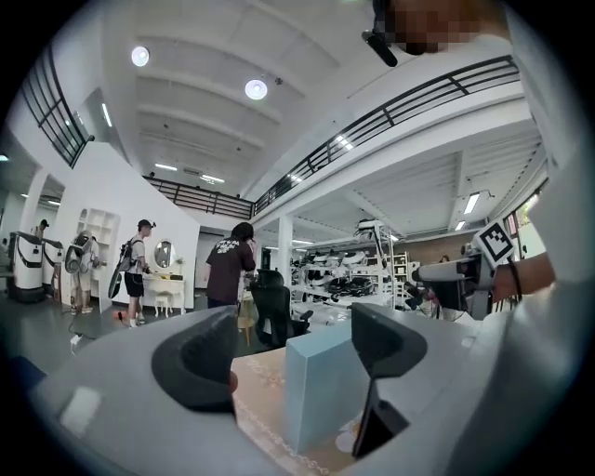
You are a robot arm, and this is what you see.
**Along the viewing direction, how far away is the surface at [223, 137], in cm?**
About 460.1 cm.

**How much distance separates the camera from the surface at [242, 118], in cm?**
About 398.5 cm.

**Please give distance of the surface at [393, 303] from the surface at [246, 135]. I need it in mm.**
About 6824 mm.

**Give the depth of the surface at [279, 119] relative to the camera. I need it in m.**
About 4.184 m.

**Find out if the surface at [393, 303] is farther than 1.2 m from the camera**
Yes.

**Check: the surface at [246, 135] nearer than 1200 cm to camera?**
Yes.

